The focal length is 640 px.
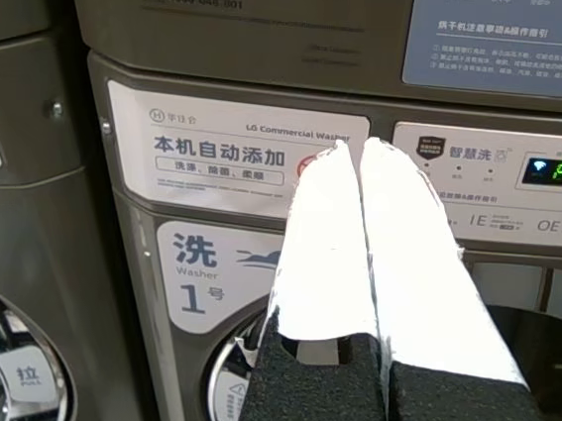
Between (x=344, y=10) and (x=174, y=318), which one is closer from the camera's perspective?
(x=344, y=10)

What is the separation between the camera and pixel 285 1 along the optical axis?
38.6 cm

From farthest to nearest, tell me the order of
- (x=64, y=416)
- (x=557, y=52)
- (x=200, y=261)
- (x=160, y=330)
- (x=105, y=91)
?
(x=64, y=416) → (x=160, y=330) → (x=200, y=261) → (x=105, y=91) → (x=557, y=52)

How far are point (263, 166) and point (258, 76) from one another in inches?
2.98

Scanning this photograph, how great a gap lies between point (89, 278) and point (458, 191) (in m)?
0.38

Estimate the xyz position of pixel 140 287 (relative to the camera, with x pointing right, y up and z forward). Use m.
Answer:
(-0.133, -0.073, 0.620)

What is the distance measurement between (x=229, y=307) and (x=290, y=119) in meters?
0.22

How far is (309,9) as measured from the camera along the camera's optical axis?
0.39 meters

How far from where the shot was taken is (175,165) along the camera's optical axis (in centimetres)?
49.1

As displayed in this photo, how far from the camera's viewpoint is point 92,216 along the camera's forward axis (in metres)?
0.61

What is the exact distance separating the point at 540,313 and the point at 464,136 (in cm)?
22.4

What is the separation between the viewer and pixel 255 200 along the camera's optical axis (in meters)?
0.50

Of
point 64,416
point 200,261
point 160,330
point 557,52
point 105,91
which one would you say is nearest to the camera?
point 557,52

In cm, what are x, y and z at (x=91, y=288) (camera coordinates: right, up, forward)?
(-19.1, -7.9, 66.5)

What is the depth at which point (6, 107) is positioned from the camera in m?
0.50

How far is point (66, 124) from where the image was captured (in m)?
0.54

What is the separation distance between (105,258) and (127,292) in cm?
6.5

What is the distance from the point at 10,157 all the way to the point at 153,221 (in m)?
0.13

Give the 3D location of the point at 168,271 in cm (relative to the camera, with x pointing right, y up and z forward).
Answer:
(-9.9, -5.4, 57.5)

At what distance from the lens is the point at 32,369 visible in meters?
0.73

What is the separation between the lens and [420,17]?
379 millimetres

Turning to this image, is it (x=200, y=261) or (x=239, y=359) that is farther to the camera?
(x=239, y=359)

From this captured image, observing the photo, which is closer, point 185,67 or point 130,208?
point 185,67
